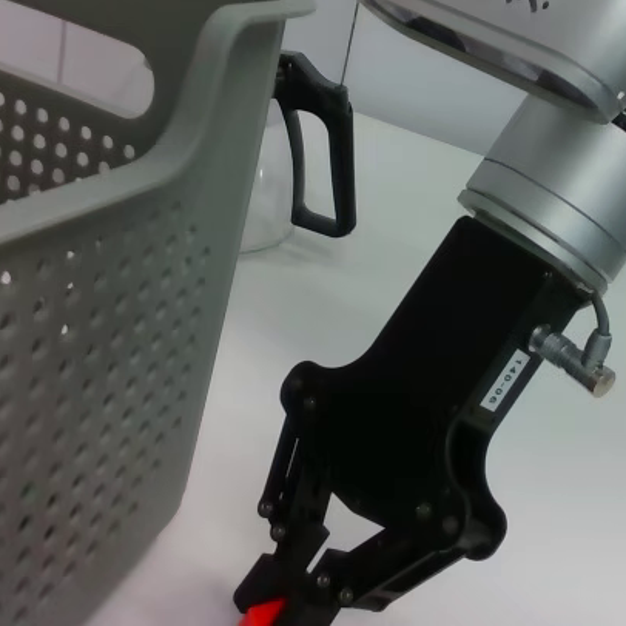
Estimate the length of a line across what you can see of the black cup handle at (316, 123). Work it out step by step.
Actual size ≈ 10.8 cm
Edges: (307, 59), (332, 236)
Size in the image = sqrt((332 - 307)^2 + (236 - 59)^2) = 179 px
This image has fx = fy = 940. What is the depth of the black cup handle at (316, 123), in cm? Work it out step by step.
Distance from the camera = focal length * actual size / size in the image = 940 * 10.8 / 179 = 56.7 cm
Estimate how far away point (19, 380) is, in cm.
21.1
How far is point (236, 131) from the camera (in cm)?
26.6
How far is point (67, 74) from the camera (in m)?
0.58
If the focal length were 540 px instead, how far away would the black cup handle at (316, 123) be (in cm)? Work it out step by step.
Distance from the camera = focal length * actual size / size in the image = 540 * 10.8 / 179 = 32.6 cm
